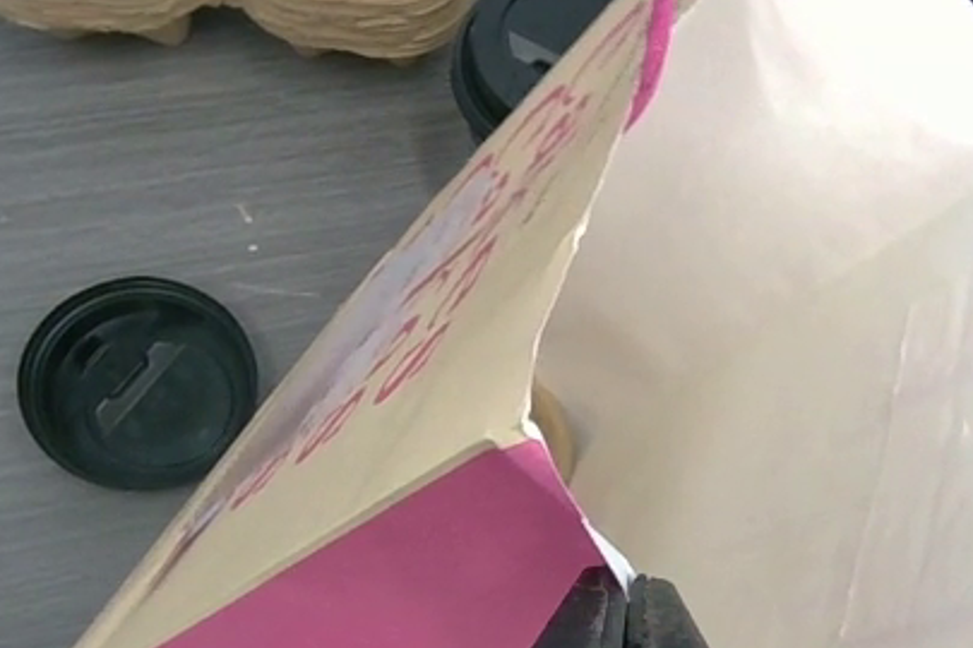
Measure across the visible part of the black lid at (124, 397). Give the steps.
Physical size ≈ 9.0 cm
Edge pixels: (69, 469), (205, 295)
Apparent size = √((205 − 69)² + (469 − 295)²) = 221 px
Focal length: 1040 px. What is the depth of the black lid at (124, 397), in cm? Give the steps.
Distance from the camera = focal length × physical size ÷ apparent size = 1040 × 9.0 ÷ 221 = 42.4 cm
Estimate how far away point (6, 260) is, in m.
0.445
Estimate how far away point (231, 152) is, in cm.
47.8
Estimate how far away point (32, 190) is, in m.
0.455
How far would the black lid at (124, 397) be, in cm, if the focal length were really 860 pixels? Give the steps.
Distance from the camera = focal length × physical size ÷ apparent size = 860 × 9.0 ÷ 221 = 35.0 cm
